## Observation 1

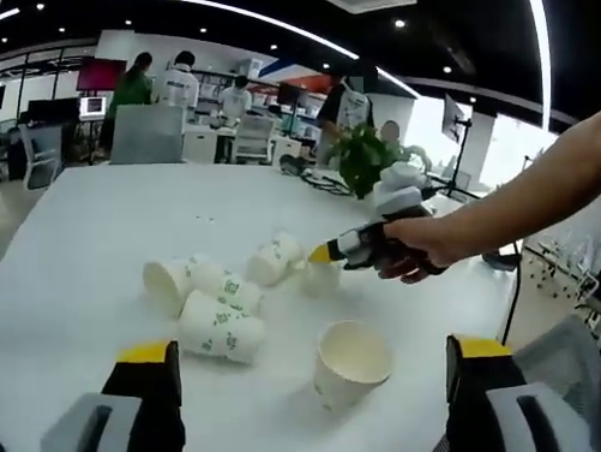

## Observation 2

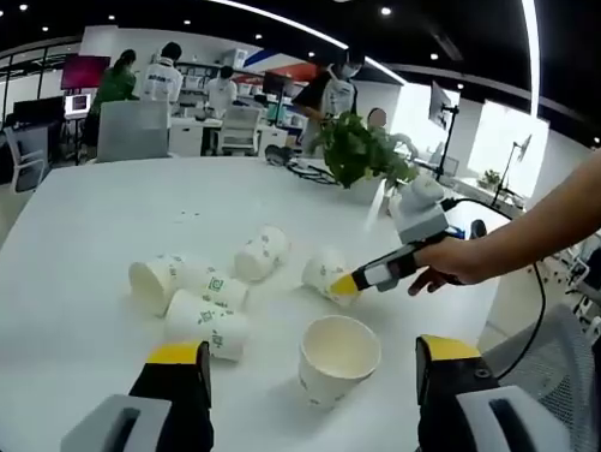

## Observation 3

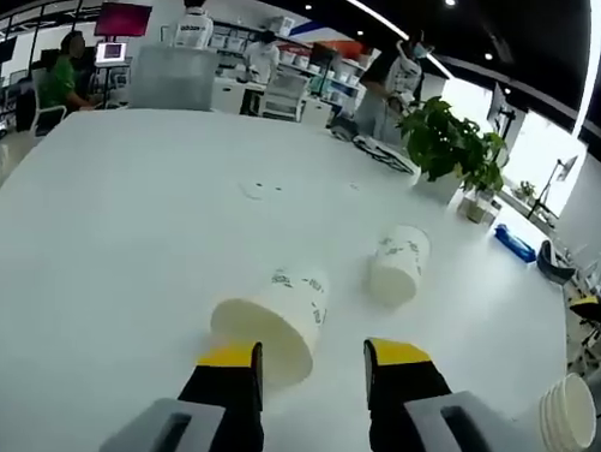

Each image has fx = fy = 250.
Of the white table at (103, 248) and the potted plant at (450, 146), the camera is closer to the white table.
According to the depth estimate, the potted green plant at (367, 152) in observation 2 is 2.5 feet from the camera.
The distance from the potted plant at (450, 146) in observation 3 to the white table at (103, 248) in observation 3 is 2.5 feet.
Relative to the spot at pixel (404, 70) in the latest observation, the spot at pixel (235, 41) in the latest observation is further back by 8.4 feet.
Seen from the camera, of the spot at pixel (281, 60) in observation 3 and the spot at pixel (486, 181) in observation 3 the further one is the spot at pixel (281, 60) in observation 3.
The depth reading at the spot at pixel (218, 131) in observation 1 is 9.2 feet.
